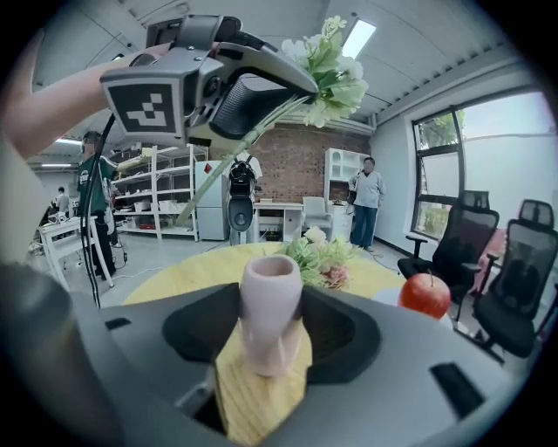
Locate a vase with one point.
270,319
